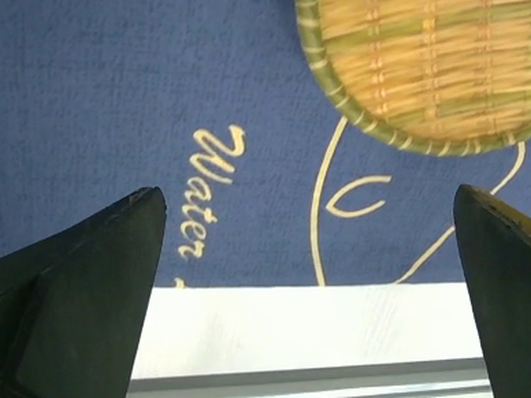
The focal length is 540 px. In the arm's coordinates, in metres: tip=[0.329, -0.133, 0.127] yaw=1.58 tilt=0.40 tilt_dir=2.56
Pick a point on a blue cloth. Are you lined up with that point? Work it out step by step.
Blue cloth: at (58, 47)
Going straight down, the gripper lands at: (254, 53)
Gap right in the picture ≈ -0.081 m
Gap up in the picture ≈ 0.012 m
Picture right, in the arm's axes = (cos(yaw), sin(yaw)) = (cos(1.58), sin(1.58)) = (-0.009, 1.000)
Picture up, in the arm's axes = (-sin(yaw), cos(yaw)) = (-1.000, -0.009)
Move = gap right × picture right + gap up × picture up = -0.081 × (-0.009, 1.000) + 0.012 × (-1.000, -0.009) = (-0.011, -0.081) m
New position = tip + move = (0.329, -0.133) + (-0.011, -0.081) = (0.318, -0.214) m
Length of the move = √((-0.011)² + (-0.081)²) = 0.082 m
Lined up (within 0.02 m)? 0.082 ≥ 0.02, so no
